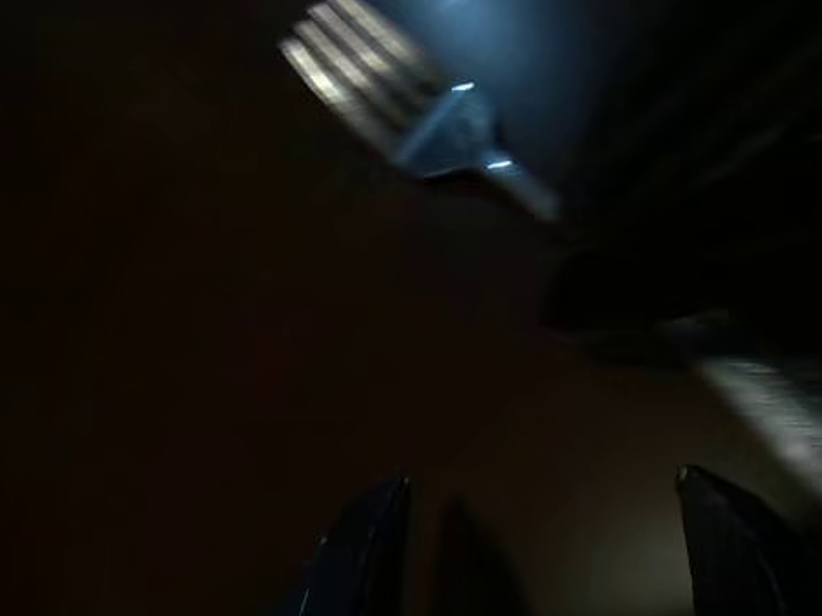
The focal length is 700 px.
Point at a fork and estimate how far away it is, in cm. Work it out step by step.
Pixel: (431, 123)
Opposite edges: (395, 163), (454, 82)
Size in the image = sqrt((454 - 395)^2 + (163 - 82)^2) = 100 px
True size ≈ 2.1 cm
Depth = focal length * true size / size in the image = 700 * 2.1 / 100 = 14.7 cm
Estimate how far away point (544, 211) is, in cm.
13.2
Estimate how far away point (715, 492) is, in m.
0.094
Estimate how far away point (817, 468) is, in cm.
10.6
